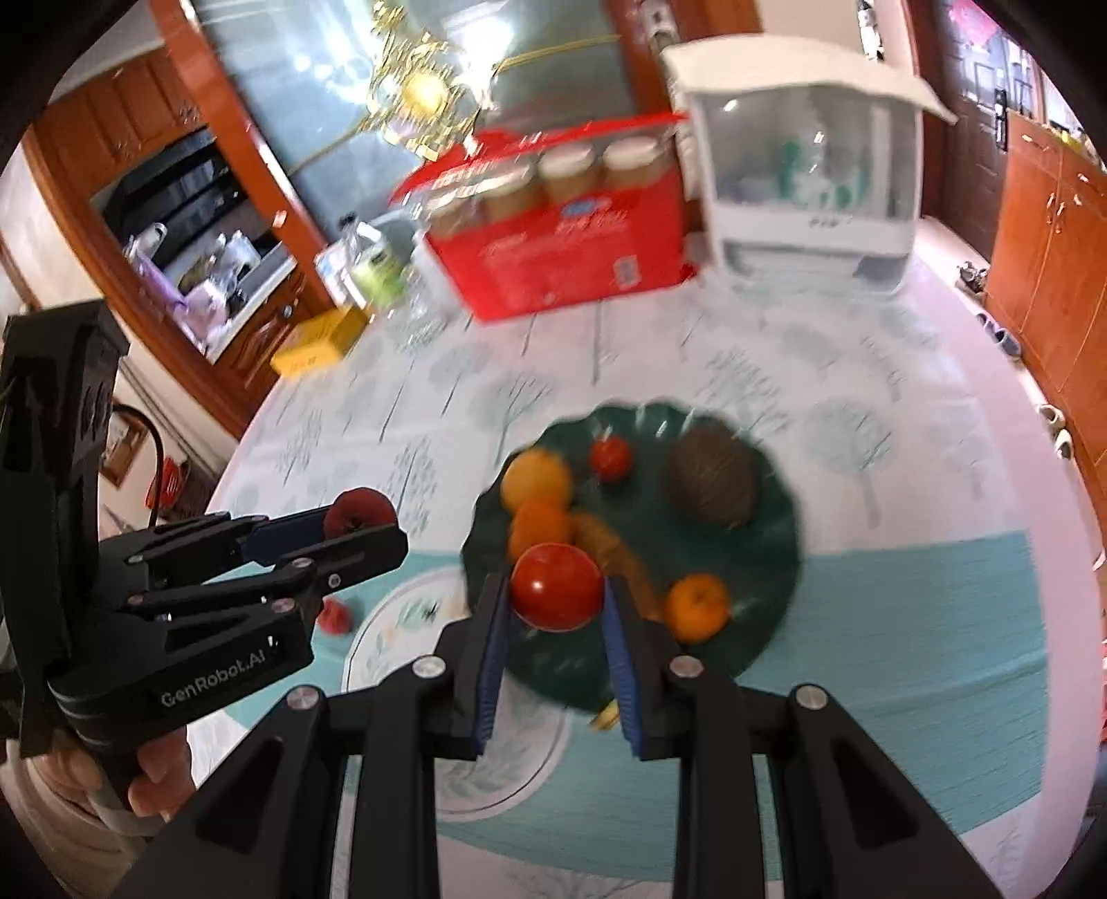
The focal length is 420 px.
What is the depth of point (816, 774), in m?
0.047
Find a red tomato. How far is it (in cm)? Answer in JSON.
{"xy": [557, 587], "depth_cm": 11.4}
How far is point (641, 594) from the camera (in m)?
0.239
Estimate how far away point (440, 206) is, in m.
0.379
